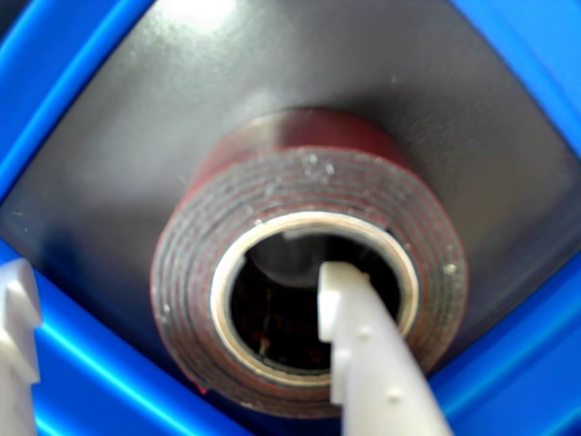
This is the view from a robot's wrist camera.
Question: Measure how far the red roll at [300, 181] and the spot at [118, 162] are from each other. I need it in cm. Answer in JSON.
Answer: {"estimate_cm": 10.6}

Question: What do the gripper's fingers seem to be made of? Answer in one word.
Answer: Plastic

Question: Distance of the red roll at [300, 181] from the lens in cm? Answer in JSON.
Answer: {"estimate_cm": 7.8}

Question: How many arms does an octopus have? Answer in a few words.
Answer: Eight arms.

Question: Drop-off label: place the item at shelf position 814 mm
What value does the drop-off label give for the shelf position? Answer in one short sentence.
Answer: The label gives a shelf position of 814 mm.

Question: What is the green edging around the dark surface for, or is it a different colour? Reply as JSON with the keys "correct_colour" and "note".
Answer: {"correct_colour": "blue", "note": "The edging around the dark surface is blue, not green; it looks like the sides of a container."}

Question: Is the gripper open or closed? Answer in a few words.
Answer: It is open.

